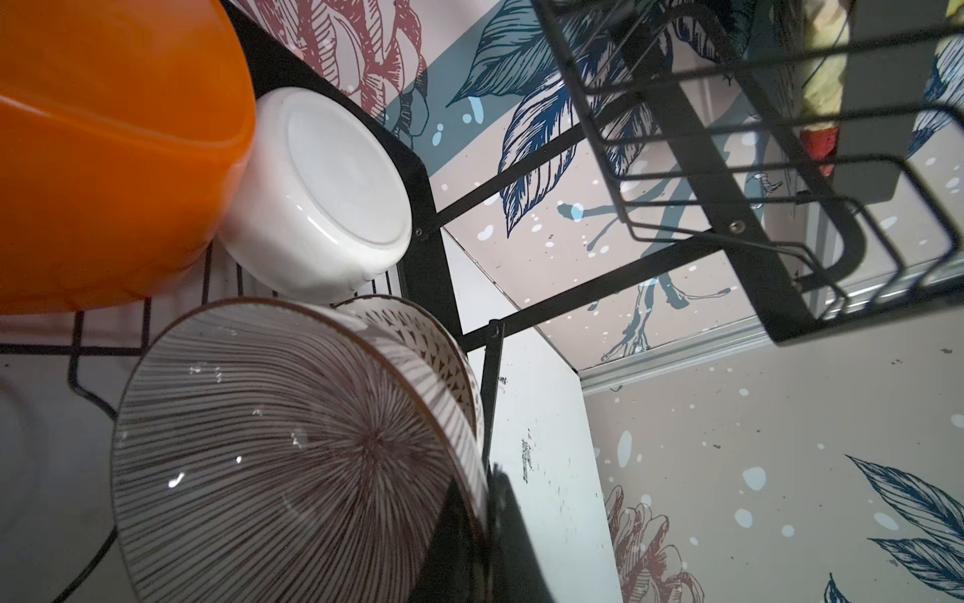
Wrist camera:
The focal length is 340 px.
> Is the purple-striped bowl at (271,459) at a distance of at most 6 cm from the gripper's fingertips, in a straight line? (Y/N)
N
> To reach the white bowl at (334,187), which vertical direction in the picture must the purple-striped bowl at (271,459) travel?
up
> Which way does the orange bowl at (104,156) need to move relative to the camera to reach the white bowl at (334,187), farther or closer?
farther
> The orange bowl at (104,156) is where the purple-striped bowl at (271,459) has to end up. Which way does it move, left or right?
left
